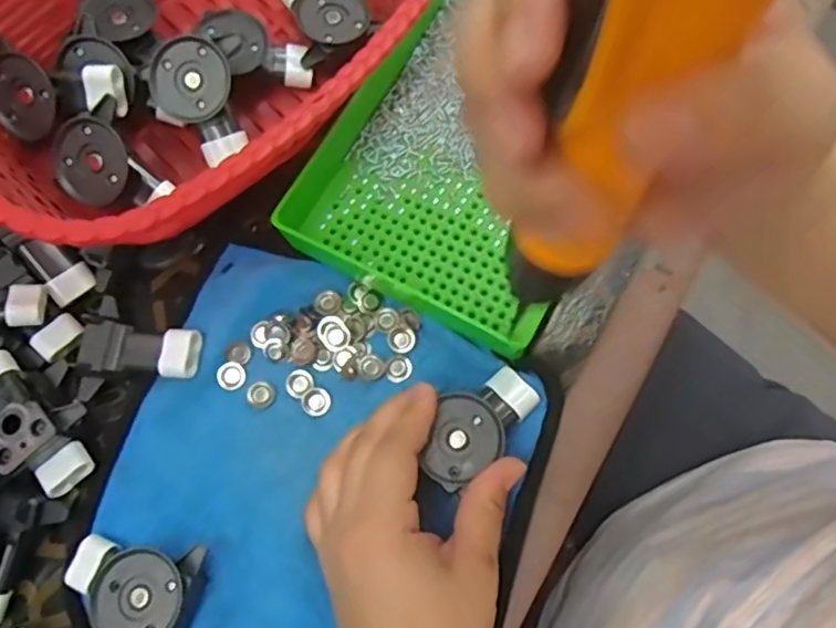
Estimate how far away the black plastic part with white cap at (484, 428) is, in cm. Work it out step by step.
Endpoints: (424, 473), (521, 376)
True size ≈ 6.6 cm
Size in pixels = √((521 − 424)² + (473 − 376)²) = 137 px
Focal length ≈ 660 px
Depth = focal length × true size / size in pixels = 660 × 6.6 / 137 = 31.8 cm
